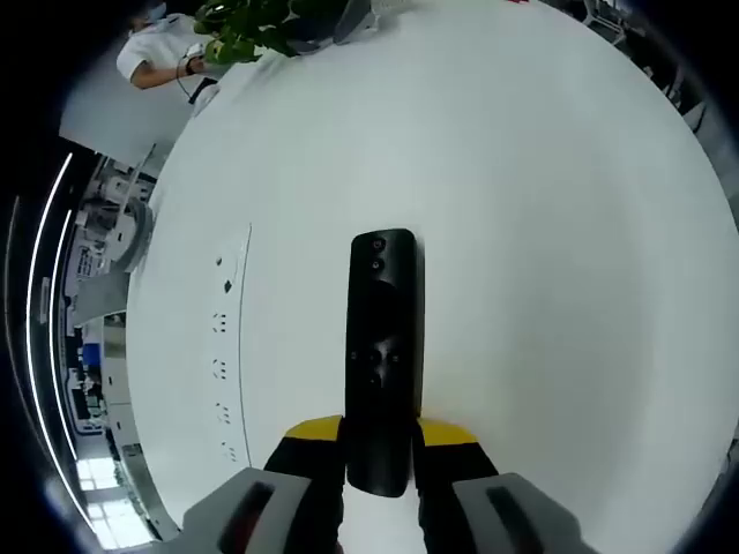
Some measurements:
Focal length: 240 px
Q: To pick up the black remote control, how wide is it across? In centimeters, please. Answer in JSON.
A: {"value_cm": 3.5}
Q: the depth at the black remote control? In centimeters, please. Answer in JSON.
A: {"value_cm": 12.1}
